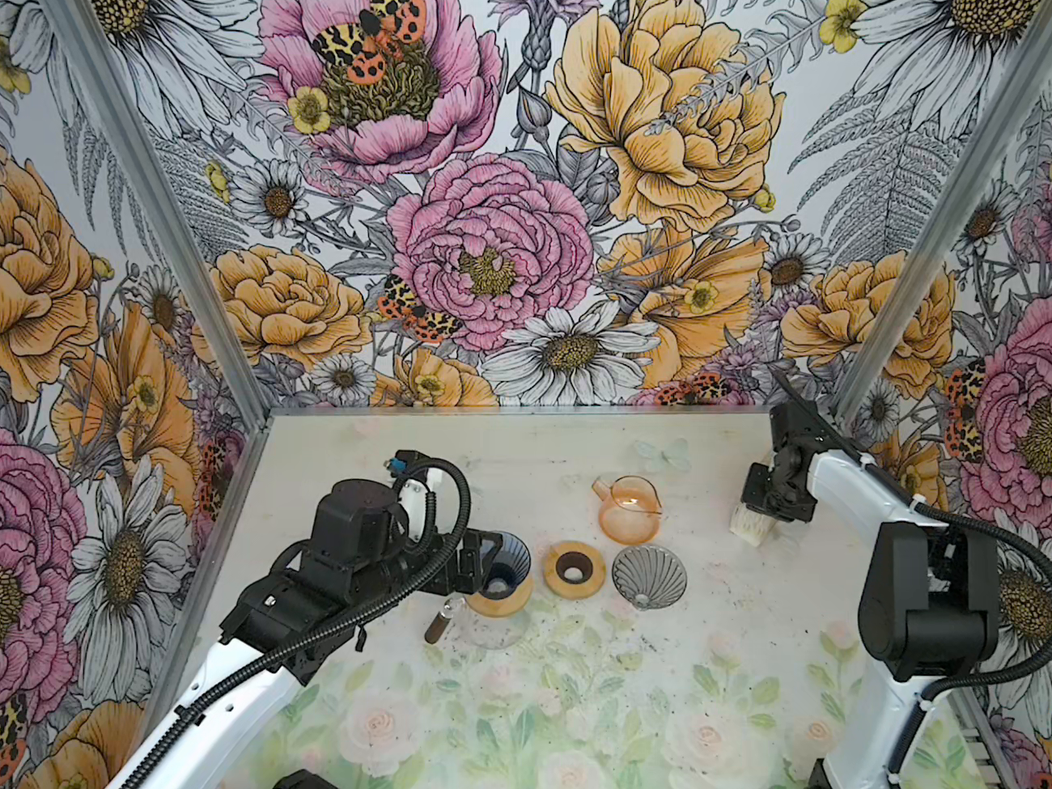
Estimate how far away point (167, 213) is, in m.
0.928
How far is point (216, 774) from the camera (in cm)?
44.8
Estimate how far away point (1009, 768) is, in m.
0.859
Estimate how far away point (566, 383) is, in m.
1.237
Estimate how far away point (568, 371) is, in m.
1.214
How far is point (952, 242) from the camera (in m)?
0.963
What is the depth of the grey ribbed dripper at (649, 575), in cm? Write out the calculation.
Endpoints: (625, 599), (673, 551)
Real size ≈ 10.7 cm
Size in pixels = √((673 − 625)² + (599 − 551)²) = 68 px
Focal length ≈ 610 px
Distance = focal length × real size ÷ size in pixels = 610 × 10.7 ÷ 68 = 96.0 cm
